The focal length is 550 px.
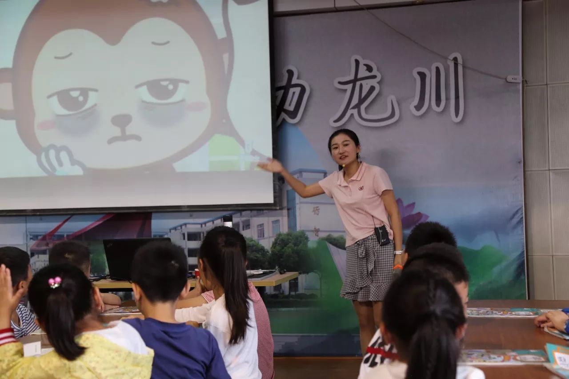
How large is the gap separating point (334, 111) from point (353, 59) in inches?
14.6

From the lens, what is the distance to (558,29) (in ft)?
11.6

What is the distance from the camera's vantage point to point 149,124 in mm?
3947

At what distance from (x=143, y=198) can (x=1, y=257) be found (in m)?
2.02

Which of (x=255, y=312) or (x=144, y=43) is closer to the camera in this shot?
(x=255, y=312)

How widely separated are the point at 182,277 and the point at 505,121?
8.94 ft

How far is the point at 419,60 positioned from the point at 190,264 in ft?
6.92

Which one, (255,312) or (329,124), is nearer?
(255,312)

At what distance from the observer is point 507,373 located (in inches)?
53.2

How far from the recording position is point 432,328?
92cm

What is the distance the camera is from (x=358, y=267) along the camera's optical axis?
313 centimetres

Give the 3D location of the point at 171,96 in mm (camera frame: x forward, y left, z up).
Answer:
(3918, 800, 657)

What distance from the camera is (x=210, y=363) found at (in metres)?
1.46

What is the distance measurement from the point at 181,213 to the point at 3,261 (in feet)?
6.73

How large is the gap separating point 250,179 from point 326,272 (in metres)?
0.82

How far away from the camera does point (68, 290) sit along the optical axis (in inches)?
50.5

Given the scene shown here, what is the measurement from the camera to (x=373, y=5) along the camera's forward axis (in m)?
3.71

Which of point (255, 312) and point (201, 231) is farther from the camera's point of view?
point (201, 231)

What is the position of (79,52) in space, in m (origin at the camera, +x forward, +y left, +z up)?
(4.02, 1.49, 0.99)

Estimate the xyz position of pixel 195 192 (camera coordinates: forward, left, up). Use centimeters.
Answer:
(388, 62, -2)

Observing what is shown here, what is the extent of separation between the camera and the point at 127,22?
3955 millimetres
